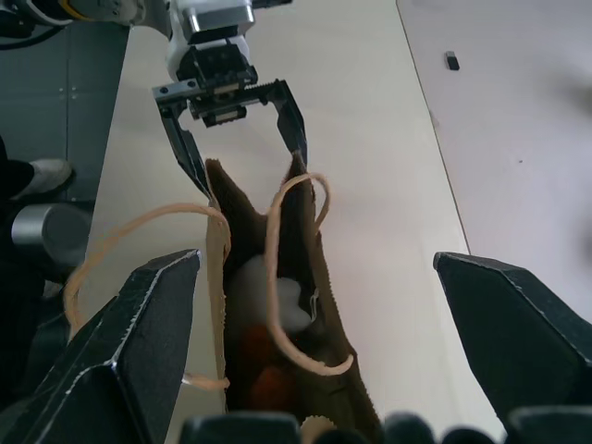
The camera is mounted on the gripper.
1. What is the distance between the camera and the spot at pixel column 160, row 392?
7.1 centimeters
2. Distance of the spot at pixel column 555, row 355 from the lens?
6.2 centimeters
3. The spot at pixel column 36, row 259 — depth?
42.7 centimeters
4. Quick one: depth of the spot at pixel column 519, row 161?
45.8 centimeters
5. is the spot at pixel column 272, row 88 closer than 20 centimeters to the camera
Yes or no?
no
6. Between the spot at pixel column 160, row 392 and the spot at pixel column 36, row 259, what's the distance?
45.1 centimeters
